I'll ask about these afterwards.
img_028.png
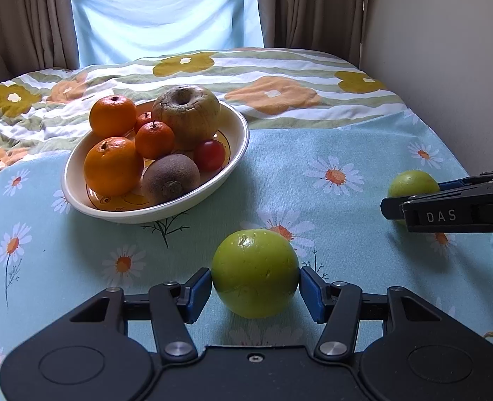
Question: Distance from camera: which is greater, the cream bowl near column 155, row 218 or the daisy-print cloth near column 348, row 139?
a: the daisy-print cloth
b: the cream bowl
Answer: a

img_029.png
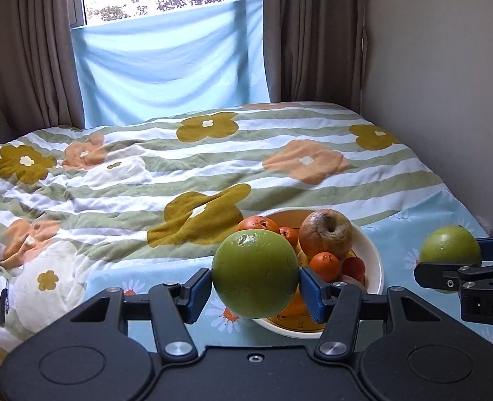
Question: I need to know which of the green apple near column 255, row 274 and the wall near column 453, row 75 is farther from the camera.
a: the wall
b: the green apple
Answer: a

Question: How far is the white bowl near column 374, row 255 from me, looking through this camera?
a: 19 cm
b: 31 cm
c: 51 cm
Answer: b

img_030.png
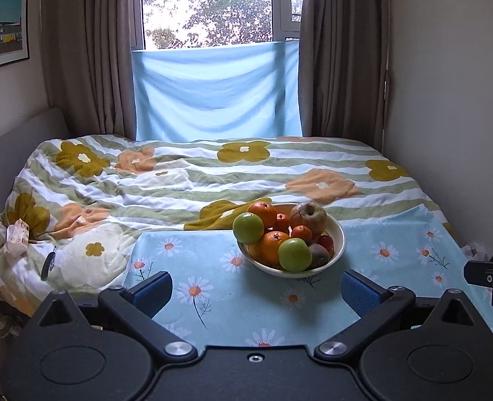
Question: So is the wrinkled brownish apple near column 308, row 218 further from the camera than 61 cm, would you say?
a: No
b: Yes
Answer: a

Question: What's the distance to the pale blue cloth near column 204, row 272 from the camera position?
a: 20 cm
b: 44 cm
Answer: b

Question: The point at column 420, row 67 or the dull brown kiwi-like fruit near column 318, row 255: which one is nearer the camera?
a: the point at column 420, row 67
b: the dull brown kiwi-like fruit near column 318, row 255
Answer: b

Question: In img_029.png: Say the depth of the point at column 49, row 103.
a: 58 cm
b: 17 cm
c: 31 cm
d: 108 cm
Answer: d

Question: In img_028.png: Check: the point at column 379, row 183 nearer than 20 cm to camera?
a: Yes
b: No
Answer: b

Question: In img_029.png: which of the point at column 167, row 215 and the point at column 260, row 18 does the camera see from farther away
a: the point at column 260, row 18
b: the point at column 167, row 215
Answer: a

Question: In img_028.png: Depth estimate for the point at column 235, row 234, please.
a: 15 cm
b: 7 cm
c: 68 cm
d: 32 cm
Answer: a

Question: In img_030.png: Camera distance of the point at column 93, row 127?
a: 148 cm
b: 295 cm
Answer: a

